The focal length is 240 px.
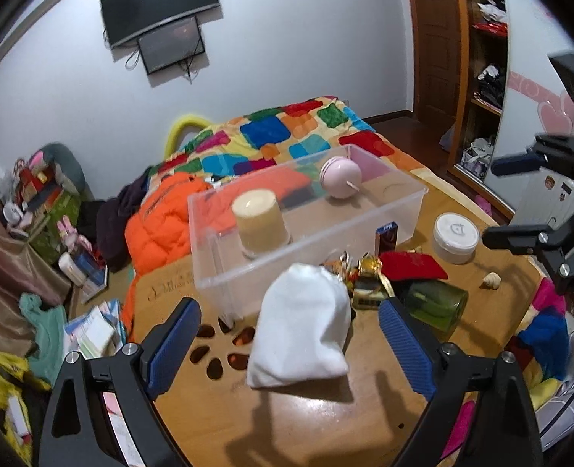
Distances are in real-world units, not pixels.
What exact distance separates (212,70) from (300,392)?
170.7 cm

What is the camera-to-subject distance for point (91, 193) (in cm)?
132.3

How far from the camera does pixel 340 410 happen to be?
0.494 ft

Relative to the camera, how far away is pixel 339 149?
1.097ft

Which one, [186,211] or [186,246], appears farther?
[186,211]

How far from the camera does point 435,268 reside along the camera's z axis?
0.190m

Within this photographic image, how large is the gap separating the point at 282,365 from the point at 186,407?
0.126m

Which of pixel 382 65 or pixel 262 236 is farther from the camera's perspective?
pixel 382 65

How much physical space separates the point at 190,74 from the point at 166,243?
4.614 feet

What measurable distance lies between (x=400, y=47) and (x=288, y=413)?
2625 millimetres

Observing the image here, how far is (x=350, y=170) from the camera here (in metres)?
0.317

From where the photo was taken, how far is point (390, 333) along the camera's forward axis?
9.1 cm

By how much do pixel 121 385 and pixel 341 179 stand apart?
32.5 cm

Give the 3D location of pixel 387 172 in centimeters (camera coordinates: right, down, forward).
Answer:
(13.1, -8.0, 28.0)

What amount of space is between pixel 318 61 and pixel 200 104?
95.7 cm

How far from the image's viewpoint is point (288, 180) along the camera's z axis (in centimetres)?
33.3

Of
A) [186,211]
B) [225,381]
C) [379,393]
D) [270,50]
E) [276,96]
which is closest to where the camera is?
[379,393]

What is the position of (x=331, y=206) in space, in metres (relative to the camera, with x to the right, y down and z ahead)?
(0.066, -0.041, 0.347)

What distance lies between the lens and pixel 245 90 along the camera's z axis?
1431 mm

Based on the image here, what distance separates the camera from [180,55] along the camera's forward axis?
1022mm

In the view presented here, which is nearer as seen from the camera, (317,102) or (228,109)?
(317,102)

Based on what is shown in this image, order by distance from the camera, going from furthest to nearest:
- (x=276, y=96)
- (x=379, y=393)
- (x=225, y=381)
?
(x=276, y=96) → (x=225, y=381) → (x=379, y=393)

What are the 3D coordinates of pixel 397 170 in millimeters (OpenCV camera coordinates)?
(137, -79, 262)
